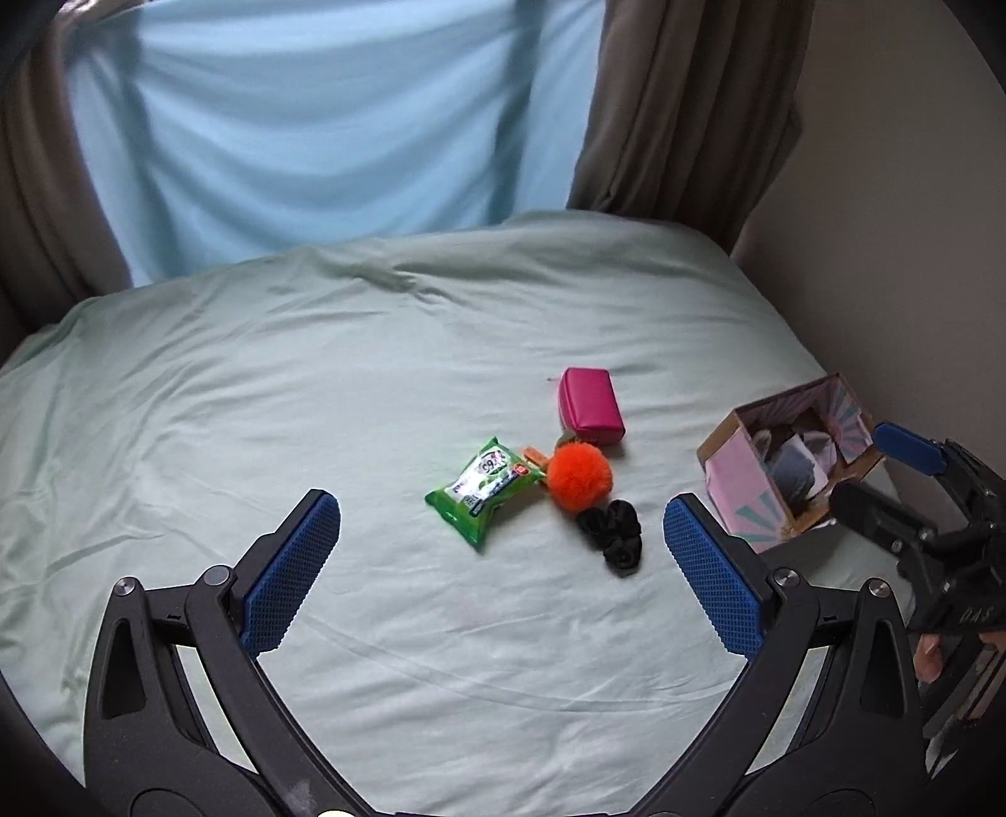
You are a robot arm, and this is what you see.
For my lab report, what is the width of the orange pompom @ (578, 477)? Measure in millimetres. ~70 mm
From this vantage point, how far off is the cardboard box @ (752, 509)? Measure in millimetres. ~372 mm
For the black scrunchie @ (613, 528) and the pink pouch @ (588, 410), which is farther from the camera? the pink pouch
